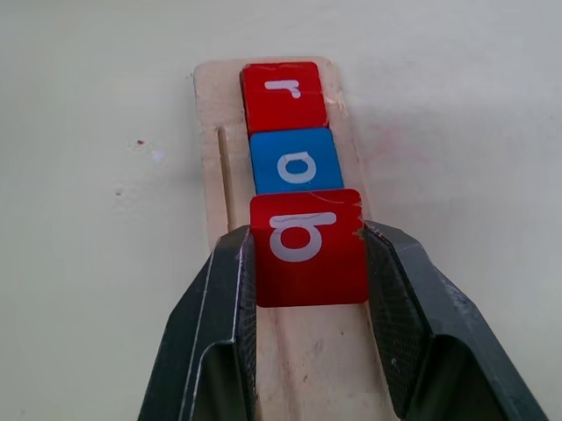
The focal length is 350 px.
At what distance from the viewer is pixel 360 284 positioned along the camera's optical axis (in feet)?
0.310

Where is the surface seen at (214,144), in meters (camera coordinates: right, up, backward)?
(-0.023, 0.024, -0.128)

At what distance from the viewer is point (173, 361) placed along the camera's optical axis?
0.056 m

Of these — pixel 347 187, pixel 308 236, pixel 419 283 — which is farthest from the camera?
pixel 347 187

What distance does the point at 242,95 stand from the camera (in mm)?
133

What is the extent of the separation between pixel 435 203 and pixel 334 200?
0.163ft

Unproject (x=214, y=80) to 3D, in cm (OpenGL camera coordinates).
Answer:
(-2.4, 5.2, -13.7)

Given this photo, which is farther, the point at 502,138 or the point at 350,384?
the point at 502,138

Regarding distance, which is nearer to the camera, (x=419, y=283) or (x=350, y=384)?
(x=419, y=283)

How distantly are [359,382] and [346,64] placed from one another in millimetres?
118

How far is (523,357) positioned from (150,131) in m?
0.149

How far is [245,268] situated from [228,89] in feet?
0.282

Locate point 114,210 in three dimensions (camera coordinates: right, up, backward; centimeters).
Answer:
(-5.7, 0.0, -12.1)

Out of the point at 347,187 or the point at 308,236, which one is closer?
the point at 308,236

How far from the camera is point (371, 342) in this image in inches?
4.17

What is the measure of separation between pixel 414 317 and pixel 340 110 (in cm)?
9.2

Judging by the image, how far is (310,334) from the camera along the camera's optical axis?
0.106m

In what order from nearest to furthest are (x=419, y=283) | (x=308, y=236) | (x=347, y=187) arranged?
(x=419, y=283)
(x=308, y=236)
(x=347, y=187)

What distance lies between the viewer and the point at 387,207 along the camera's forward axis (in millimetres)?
124

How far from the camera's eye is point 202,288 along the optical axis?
0.068 m

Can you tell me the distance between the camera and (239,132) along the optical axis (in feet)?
0.425

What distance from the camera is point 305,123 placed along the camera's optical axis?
0.127 metres

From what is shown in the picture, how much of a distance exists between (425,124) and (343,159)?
0.127 ft
